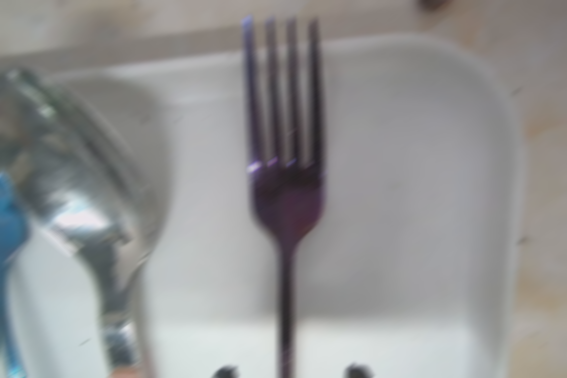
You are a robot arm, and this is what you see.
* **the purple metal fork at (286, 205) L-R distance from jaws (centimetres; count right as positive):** -0.4
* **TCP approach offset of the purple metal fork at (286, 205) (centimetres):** 2.5
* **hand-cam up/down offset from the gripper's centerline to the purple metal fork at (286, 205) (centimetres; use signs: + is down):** -3.7
